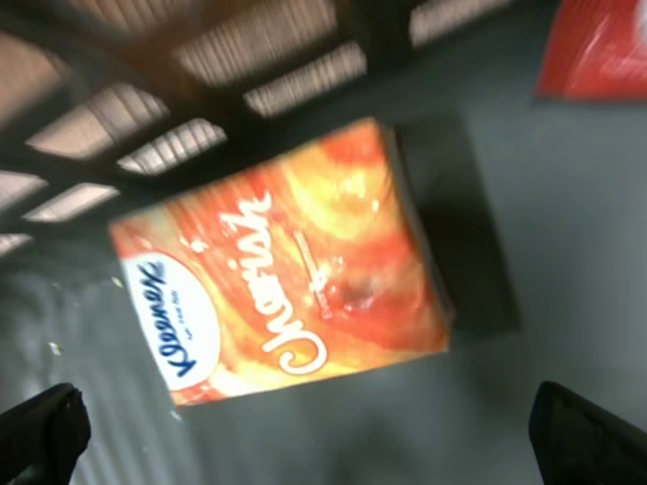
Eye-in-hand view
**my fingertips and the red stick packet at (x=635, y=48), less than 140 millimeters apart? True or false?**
True.

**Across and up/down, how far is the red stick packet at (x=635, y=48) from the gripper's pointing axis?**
Right by 62 millimeters, up by 69 millimeters.

